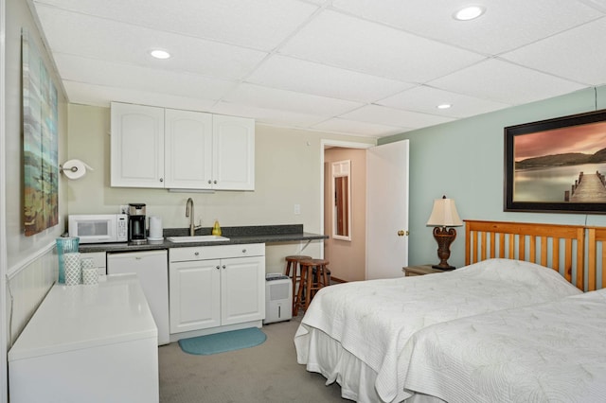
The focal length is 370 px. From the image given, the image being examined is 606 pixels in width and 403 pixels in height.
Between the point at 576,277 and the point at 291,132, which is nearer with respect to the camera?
the point at 576,277

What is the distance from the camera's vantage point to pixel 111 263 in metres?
3.15

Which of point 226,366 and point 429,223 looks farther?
point 429,223

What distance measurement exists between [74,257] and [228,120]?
87.6 inches

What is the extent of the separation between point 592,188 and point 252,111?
118 inches

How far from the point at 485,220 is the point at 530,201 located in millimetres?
508

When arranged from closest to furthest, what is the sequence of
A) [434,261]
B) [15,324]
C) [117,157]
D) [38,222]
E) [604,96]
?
1. [15,324]
2. [38,222]
3. [604,96]
4. [117,157]
5. [434,261]

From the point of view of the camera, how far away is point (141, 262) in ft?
10.7

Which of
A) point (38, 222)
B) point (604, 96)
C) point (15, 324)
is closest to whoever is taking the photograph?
point (15, 324)

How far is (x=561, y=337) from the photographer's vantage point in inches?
70.1

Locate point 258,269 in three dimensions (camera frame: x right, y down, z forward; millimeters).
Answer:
(-462, 695, 3812)

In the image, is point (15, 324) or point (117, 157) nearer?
point (15, 324)

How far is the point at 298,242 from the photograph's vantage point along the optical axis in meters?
4.59

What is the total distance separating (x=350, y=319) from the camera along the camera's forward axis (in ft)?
7.83

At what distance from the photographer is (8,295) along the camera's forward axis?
1.28 metres

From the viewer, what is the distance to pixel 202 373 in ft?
9.34

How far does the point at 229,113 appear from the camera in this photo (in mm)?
3840

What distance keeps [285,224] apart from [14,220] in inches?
129

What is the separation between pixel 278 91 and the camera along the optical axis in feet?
10.0

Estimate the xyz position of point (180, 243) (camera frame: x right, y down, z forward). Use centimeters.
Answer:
(-114, 39, 345)

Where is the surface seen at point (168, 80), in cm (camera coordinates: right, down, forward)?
(-102, -92, 281)

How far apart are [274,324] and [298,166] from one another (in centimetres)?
193

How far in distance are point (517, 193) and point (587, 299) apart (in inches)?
48.1
